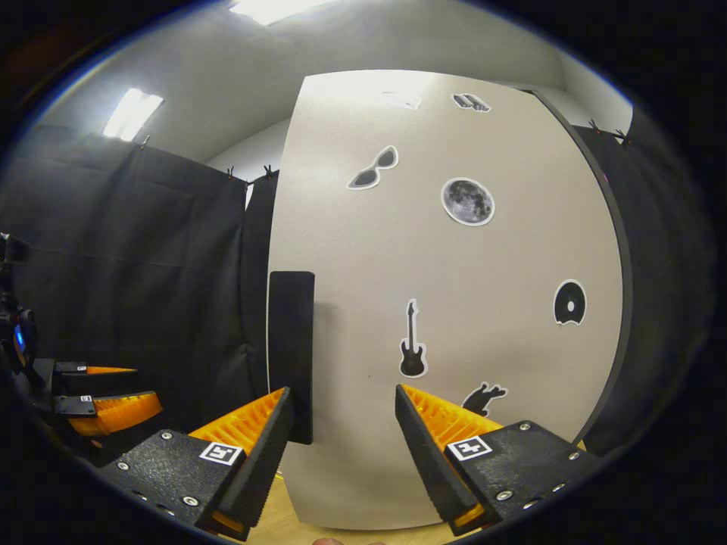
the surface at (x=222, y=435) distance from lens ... 7.2 cm
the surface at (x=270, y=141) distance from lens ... 172.6 cm
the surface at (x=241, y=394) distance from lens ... 78.6 cm
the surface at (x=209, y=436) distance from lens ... 6.8 cm
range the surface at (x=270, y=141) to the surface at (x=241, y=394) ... 213.0 cm
